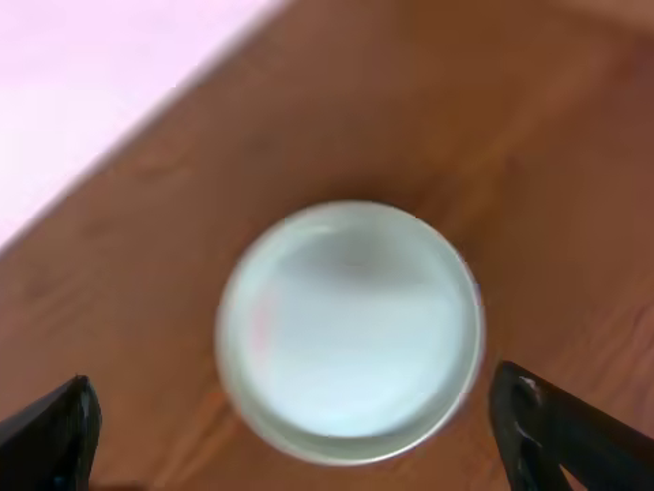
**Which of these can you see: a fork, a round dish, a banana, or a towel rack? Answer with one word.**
Dish

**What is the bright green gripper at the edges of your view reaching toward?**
The gripper is black, not green.

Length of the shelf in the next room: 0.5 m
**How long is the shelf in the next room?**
The shelf in the next room is 0.5 m long.

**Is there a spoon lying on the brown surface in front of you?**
No, there is no spoon on the brown surface.

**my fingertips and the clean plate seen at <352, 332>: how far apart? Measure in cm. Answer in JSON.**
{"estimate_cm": 23.4}

